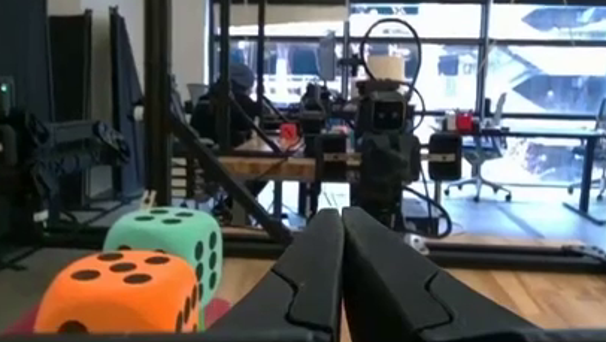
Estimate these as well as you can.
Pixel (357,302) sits 0.09m from the camera.
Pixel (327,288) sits 0.07m from the camera.
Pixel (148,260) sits 0.32m from the camera.
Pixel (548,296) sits 0.67m from the camera.
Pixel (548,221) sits 3.96m from the camera.
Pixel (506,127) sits 4.64m from the camera.
